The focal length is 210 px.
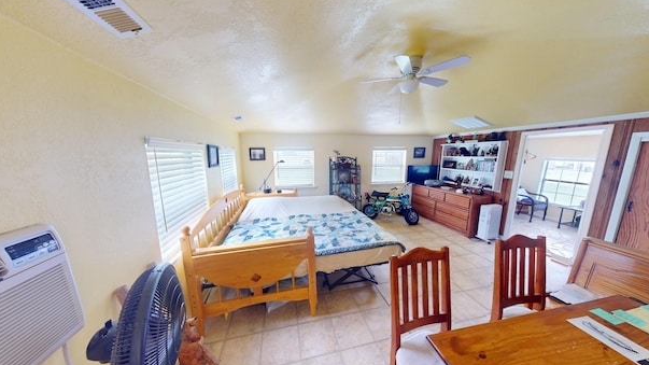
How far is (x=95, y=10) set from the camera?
0.78 m

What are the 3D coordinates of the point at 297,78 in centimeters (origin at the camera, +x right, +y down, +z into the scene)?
(-26, -99, 196)

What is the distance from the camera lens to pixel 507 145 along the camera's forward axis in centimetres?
371

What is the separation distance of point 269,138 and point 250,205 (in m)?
1.77

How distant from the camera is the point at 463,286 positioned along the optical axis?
8.19ft

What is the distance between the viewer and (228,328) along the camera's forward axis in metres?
1.93

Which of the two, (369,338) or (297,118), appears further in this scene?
(297,118)

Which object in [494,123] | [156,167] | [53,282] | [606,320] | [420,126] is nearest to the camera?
[53,282]

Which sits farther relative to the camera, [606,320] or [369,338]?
[369,338]

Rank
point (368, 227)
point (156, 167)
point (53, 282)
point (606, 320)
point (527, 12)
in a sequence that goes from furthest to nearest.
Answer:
point (368, 227)
point (156, 167)
point (527, 12)
point (606, 320)
point (53, 282)

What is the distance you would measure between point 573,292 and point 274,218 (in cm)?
312

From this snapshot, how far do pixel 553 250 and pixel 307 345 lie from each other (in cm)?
427

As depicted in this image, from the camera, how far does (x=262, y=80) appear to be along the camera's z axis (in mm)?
1838

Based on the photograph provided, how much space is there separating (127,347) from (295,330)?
5.40ft

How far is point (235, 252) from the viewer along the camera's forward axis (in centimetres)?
175

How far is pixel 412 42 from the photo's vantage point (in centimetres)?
164

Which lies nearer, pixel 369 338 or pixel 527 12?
pixel 527 12

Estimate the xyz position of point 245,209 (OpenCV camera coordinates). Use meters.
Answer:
(-1.27, 0.43, 3.33)

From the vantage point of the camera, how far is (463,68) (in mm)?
2132

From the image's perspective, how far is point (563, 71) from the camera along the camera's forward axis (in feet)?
6.32

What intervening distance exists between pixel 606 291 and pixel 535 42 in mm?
1935

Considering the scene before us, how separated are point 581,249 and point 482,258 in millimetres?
1519

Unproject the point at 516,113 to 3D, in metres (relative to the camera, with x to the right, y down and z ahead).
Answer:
(2.74, -0.99, 3.01)
